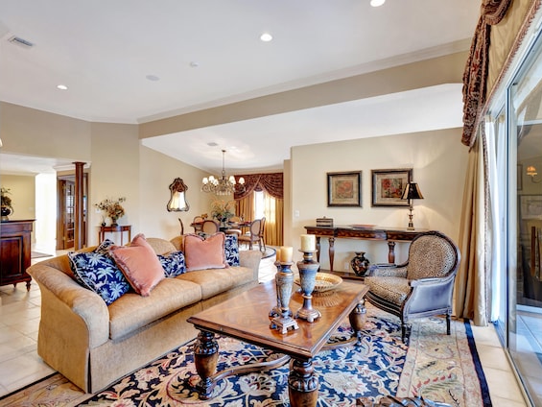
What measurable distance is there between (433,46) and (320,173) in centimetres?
275

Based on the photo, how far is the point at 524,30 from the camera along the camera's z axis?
151cm

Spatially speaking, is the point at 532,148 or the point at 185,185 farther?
the point at 185,185

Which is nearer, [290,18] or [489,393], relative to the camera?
[489,393]

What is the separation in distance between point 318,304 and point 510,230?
6.04 feet

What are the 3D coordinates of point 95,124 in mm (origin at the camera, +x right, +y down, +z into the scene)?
(-3849, -1731, 6277)

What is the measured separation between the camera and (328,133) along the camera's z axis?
5.11 meters

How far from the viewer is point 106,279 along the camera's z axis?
2.34m

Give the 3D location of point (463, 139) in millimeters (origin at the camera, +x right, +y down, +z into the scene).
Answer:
(2415, -797, 3629)

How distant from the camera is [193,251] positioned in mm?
3408

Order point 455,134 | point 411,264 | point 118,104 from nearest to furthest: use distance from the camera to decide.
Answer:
point 411,264, point 455,134, point 118,104

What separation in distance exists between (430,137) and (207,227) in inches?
188

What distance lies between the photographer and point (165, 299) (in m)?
2.48

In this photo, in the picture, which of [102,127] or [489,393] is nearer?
[489,393]

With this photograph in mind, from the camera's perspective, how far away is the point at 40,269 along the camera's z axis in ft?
7.34

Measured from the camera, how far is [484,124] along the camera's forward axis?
3057 mm

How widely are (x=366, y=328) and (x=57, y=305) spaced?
9.18 ft

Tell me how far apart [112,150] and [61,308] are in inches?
203

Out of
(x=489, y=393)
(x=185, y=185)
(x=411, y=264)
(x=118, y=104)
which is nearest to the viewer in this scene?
(x=489, y=393)

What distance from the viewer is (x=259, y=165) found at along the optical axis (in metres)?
8.35

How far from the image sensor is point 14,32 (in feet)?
10.6

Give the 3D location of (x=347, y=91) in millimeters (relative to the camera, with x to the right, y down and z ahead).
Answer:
(1045, -1521, 3934)

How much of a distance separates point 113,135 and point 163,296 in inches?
205
